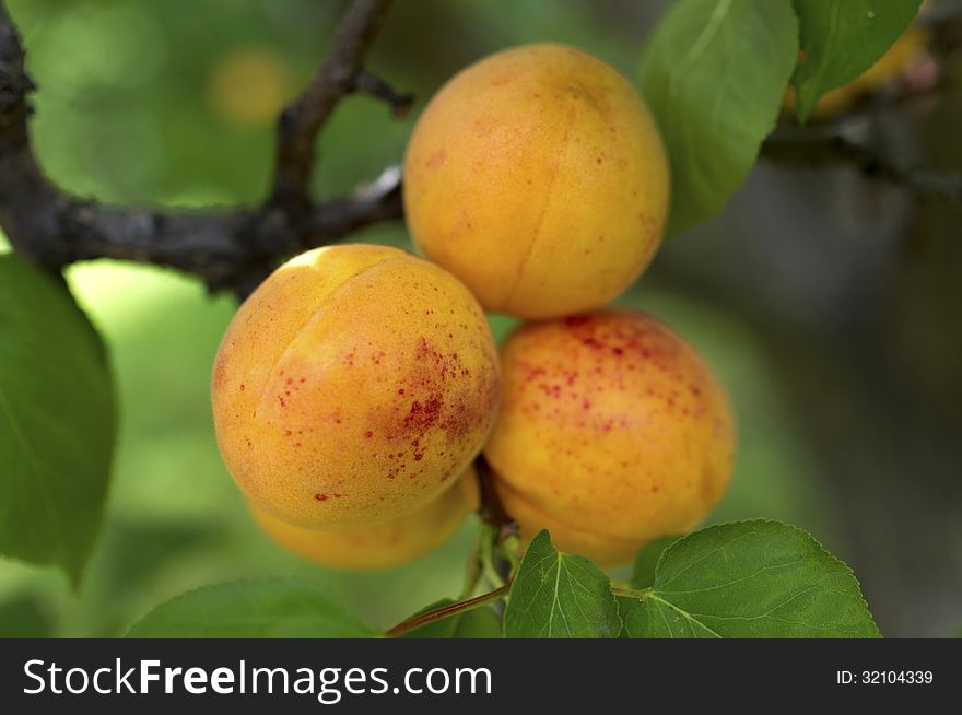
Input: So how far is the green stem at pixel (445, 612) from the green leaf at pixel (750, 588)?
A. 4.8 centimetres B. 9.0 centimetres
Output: A
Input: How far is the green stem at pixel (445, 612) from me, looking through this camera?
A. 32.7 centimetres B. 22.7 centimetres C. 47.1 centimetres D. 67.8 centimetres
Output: B
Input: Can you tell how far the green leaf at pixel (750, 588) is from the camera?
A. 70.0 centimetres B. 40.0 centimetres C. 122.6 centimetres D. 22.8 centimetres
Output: D
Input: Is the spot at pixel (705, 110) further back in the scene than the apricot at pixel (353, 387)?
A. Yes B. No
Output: A
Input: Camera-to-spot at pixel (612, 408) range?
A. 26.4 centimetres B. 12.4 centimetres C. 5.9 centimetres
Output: A
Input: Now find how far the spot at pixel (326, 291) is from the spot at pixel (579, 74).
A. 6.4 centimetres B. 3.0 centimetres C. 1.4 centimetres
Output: A
